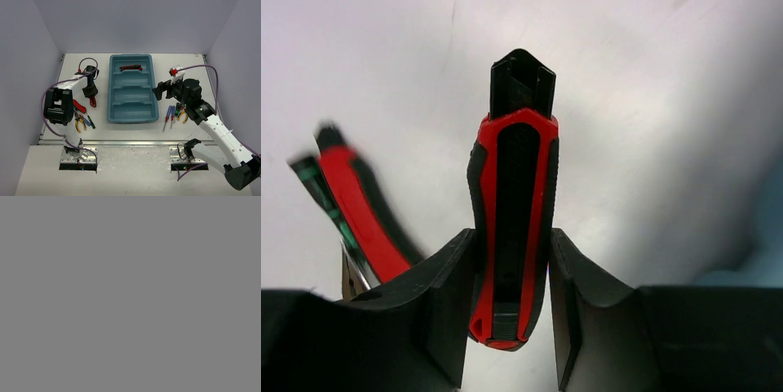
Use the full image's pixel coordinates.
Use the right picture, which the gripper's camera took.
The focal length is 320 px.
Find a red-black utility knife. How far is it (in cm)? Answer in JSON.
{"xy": [511, 205], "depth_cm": 12.0}
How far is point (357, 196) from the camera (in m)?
0.230
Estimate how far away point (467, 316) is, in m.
0.118
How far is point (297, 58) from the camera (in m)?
0.221
